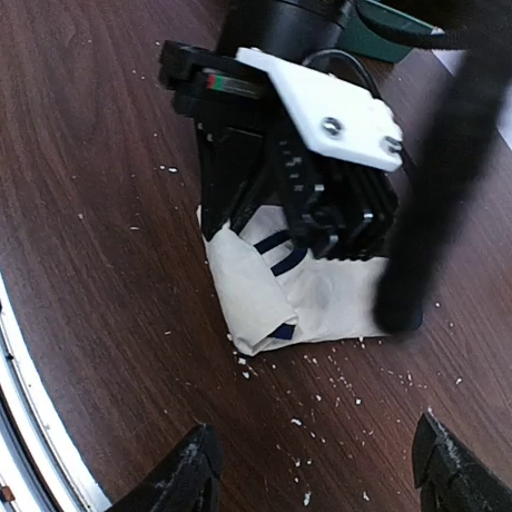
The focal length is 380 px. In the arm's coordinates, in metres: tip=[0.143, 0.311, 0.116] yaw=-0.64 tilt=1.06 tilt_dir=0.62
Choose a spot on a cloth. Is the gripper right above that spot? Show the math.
Cloth: at (283, 297)
Where the gripper would land: (219, 447)
Gap right in the image ≈ 0.019 m
Gap up in the image ≈ 0.077 m
Image right, in the arm's axes = (cos(yaw), sin(yaw)) = (cos(-0.64), sin(-0.64)) = (0.802, -0.597)
Image up, in the arm's axes = (-sin(yaw), cos(yaw)) = (0.597, 0.802)
Move = gap right × image right + gap up × image up = 0.019 × (0.802, -0.597) + 0.077 × (0.597, 0.802) = (0.061, 0.050) m
New position = tip + move = (0.143, 0.311) + (0.061, 0.050) = (0.204, 0.361) m
Length of the move = √(0.061² + 0.050²) = 0.079 m
Lined up (within 0.02 m)? 0.079 ≥ 0.02, so no
